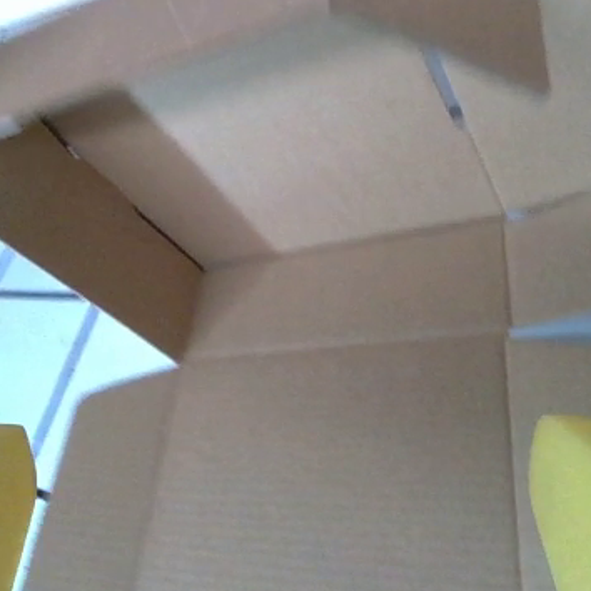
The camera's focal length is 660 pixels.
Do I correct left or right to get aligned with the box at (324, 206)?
right
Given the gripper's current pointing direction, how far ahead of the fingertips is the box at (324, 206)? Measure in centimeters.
about 17.9 centimeters
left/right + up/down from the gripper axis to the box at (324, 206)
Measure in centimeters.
2.3 centimeters to the right, 4.8 centimeters down
